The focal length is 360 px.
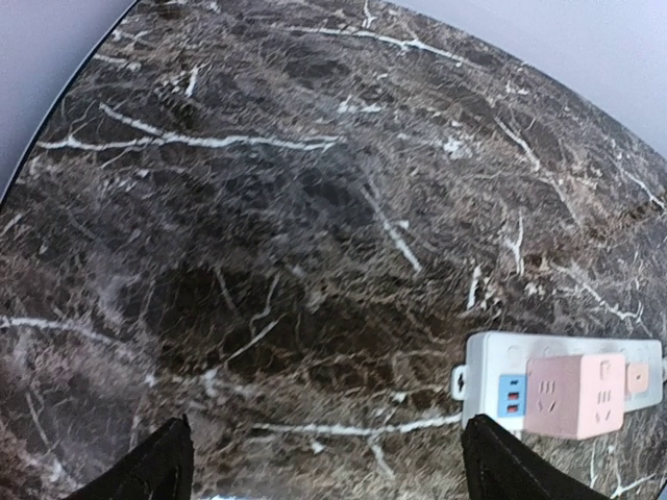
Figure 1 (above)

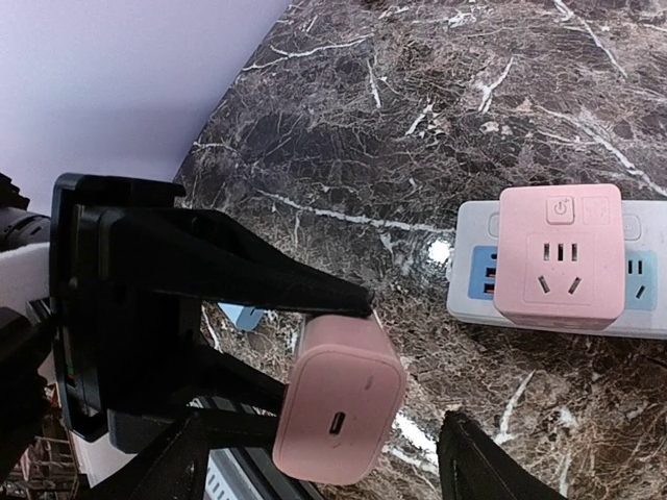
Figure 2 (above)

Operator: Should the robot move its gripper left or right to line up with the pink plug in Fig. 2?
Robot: right
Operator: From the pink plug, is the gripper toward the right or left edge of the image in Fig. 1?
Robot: left
